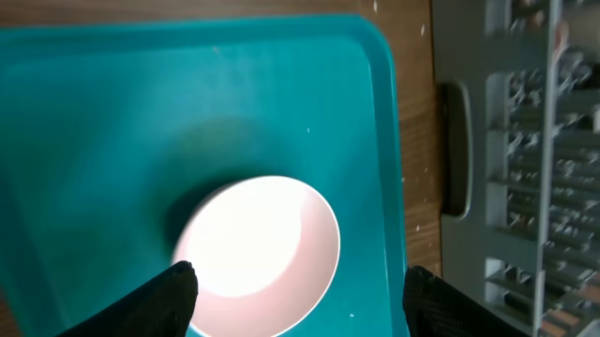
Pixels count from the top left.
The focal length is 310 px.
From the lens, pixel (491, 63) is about 27.0 centimetres away.
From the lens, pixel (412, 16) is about 29.3 centimetres away.
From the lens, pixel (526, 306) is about 30.6 centimetres away.
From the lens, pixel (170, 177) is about 21.3 centimetres away.
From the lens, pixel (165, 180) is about 21.2 centimetres away.
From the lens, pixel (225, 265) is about 23.5 centimetres away.
